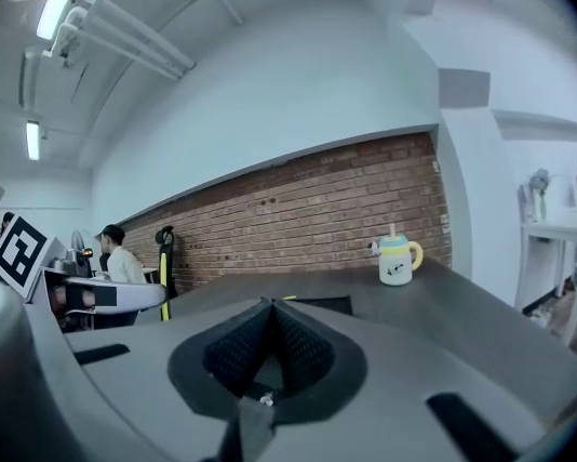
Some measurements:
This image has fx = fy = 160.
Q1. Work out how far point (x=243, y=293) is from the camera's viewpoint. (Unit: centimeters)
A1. 67.5 centimetres.

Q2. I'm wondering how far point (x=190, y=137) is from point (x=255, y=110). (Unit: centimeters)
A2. ~60.8 centimetres

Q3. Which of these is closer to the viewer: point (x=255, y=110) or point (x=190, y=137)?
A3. Point (x=255, y=110), I think.

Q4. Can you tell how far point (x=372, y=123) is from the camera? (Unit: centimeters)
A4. That's 71.7 centimetres.

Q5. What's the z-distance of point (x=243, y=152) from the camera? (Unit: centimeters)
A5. I'd estimate 94.1 centimetres.

